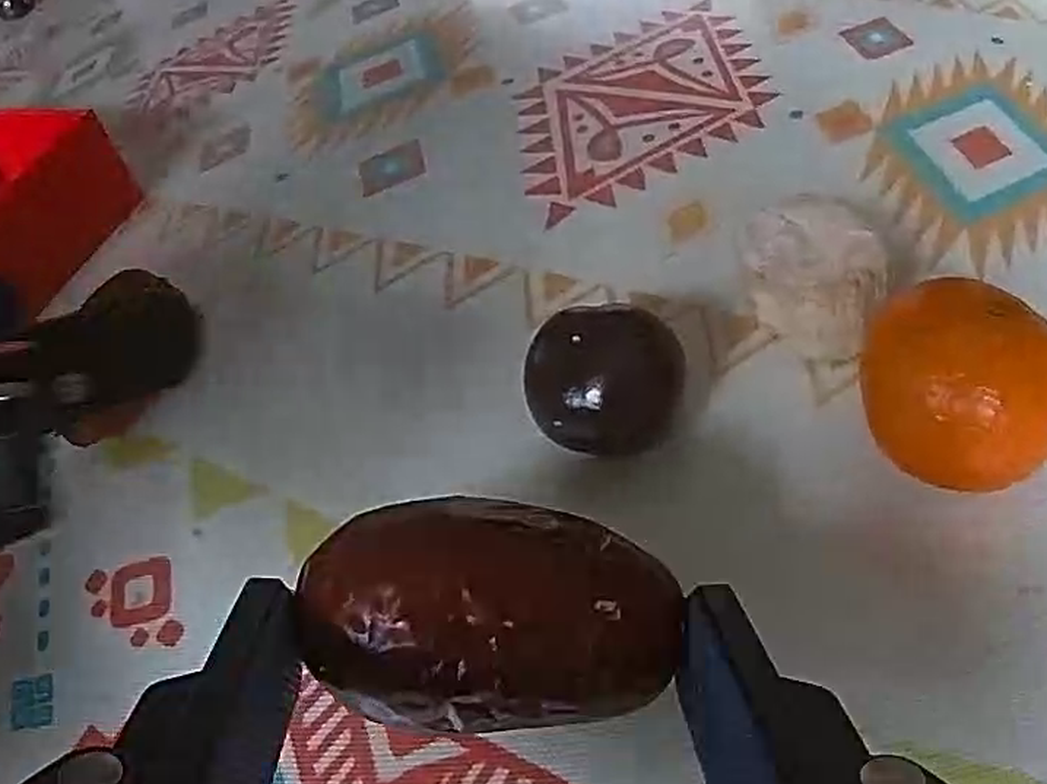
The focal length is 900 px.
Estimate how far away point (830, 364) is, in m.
0.163
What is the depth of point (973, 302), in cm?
12.5
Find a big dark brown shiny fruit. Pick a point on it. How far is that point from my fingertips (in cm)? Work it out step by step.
Where the fingertips would meet: at (488, 615), depth ≈ 12.9 cm
Big dark brown shiny fruit: at (605, 371), depth ≈ 14.8 cm
Forward = object depth - fingertip depth = 14.8 - 12.9 = 1.9 cm
Right of the fingertips ≈ 1.9 cm
Down from the fingertips ≈ -3.6 cm
Straight-line distance = √(forward² + right² + down²) = √(1.9² + 1.9² + (-3.6)²) = 4.5 cm
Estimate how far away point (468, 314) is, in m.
0.198
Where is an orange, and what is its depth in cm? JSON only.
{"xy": [961, 371], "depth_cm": 12.0}
